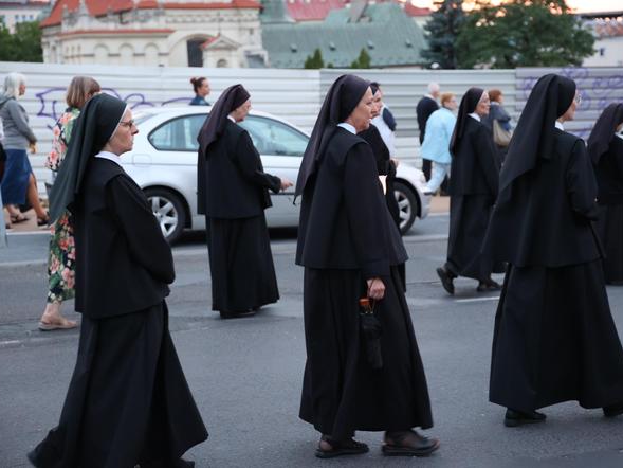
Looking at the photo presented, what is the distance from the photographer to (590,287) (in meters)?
6.15

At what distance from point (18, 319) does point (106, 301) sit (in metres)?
4.62

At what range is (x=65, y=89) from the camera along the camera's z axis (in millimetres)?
18364

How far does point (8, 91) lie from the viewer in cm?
1375

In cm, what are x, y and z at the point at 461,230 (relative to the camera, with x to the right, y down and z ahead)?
(133, -3, 1009)

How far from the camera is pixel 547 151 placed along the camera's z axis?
6.06 m

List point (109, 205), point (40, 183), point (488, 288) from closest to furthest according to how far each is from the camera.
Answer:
point (109, 205) < point (488, 288) < point (40, 183)

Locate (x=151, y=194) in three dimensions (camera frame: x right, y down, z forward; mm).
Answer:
(-1806, -449, 12947)

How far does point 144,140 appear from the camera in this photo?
42.7 ft

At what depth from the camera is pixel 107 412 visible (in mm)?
5012

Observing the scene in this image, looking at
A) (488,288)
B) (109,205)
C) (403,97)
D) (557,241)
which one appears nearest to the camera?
(109,205)

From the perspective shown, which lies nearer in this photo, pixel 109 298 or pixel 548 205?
pixel 109 298

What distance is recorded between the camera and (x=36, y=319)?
9.37 m

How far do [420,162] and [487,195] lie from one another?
11757mm

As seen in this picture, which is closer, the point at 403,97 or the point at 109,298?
the point at 109,298

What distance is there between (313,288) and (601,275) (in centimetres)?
171

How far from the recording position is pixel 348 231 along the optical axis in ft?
18.1

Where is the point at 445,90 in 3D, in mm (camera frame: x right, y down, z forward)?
(2607, -2781, 22190)

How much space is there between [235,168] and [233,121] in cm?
38

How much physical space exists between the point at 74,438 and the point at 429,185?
11.5 meters

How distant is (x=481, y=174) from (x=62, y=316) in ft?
12.3

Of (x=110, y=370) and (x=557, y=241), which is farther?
(x=557, y=241)

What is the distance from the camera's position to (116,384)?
5.04 metres
